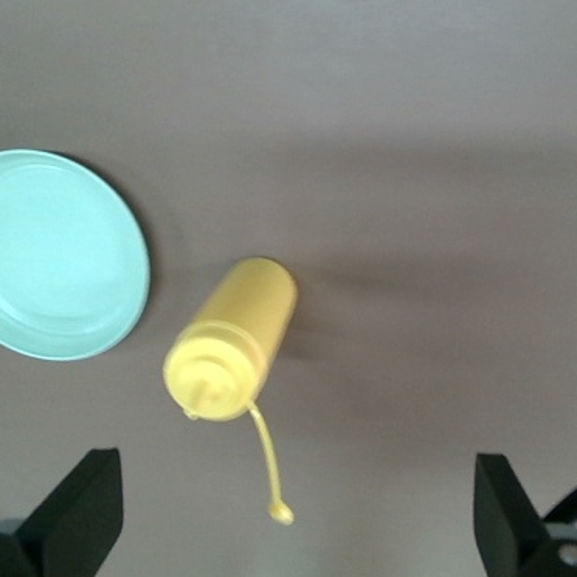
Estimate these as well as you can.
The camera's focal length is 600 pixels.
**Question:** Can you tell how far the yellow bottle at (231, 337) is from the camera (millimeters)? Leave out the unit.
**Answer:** 399

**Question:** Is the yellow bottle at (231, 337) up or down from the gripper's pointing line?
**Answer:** down

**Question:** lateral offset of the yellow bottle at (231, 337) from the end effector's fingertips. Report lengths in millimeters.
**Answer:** left: 61

